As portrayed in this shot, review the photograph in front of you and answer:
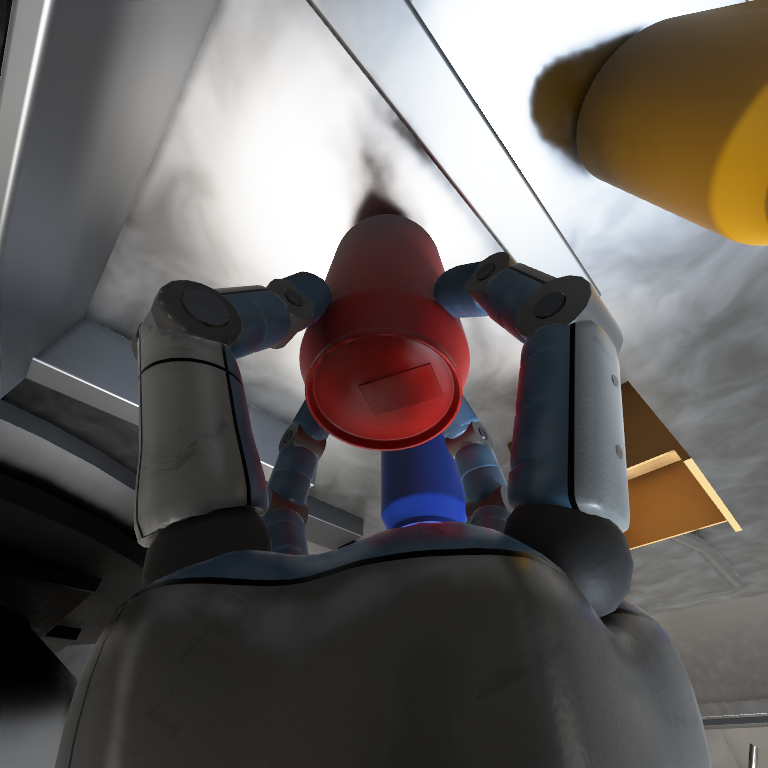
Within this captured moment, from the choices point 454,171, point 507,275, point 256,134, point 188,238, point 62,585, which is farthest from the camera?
point 62,585

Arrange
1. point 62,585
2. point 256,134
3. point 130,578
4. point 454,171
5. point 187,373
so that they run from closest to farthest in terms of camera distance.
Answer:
point 187,373
point 454,171
point 256,134
point 62,585
point 130,578

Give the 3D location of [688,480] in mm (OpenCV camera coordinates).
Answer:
(316, 100, 352)

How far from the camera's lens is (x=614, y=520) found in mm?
45

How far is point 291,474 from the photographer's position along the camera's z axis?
0.120 meters

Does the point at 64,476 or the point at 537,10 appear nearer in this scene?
the point at 537,10

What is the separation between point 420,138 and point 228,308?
117mm

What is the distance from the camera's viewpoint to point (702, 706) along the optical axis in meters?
2.170

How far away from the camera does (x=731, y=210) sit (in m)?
0.100

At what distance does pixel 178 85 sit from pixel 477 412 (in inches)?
11.54

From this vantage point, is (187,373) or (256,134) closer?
(187,373)

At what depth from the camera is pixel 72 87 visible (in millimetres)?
101

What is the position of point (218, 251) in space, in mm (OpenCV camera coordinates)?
(-105, -84, 214)

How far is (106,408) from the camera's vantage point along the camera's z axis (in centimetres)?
23.7

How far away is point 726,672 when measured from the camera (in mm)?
2201

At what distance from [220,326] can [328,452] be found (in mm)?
305

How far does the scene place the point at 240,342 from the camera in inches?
2.79

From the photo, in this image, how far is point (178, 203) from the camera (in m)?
0.196

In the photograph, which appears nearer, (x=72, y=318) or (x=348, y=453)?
(x=72, y=318)

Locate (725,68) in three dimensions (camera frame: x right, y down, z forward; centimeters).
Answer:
(9.7, -8.9, 9.6)

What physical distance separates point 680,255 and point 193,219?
30.6cm

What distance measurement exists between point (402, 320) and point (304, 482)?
6.8cm

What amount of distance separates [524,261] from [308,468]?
14.2 centimetres
